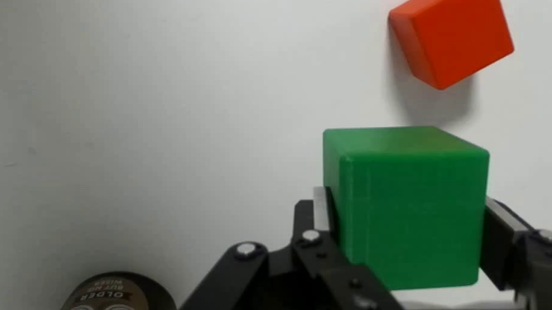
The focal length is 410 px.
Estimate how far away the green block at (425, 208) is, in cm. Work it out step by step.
Real size ≈ 5.2 cm
Edges: (335, 208), (484, 208)
Size in the image = 484 − 335 = 149 px
Distance from the camera = focal length × real size ÷ size in the image = 410 × 5.2 ÷ 149 = 14.3 cm
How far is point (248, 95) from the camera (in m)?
0.29
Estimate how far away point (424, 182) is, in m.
0.14
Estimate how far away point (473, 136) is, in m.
0.32
